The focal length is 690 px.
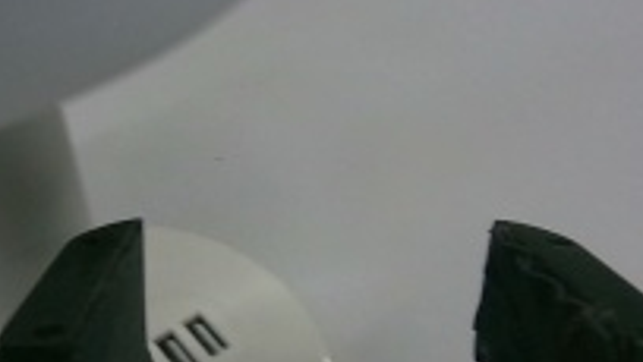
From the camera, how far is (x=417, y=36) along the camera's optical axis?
32.5 centimetres

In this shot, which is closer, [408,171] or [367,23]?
[408,171]

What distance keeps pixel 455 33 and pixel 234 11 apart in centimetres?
10.3

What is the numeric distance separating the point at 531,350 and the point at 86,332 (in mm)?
57

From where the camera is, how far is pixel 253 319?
0.560 ft

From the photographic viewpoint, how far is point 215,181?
24.8cm

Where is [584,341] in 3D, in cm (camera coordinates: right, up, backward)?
(3.0, -1.9, -8.0)

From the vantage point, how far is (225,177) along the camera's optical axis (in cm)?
24.9

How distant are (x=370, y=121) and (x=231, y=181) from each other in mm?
64

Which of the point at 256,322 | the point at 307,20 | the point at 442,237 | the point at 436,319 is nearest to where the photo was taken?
the point at 256,322

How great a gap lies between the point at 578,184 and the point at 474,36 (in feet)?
0.321

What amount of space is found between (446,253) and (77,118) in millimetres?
152

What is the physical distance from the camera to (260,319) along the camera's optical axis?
0.171 metres

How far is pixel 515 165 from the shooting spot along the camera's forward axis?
26.5 cm

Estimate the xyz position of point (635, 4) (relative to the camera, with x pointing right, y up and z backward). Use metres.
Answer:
(0.148, 0.083, -0.352)

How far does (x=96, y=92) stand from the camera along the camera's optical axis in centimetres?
28.2

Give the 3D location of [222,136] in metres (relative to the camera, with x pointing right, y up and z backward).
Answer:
(-0.039, 0.017, -0.266)

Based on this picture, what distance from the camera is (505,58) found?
315 millimetres

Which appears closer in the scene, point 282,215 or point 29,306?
point 29,306

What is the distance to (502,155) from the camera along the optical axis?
26.8 centimetres

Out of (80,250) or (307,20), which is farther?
(307,20)

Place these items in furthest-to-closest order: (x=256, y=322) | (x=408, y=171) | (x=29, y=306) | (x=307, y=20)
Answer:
(x=307, y=20) > (x=408, y=171) > (x=256, y=322) > (x=29, y=306)

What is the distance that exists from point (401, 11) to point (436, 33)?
0.023 m
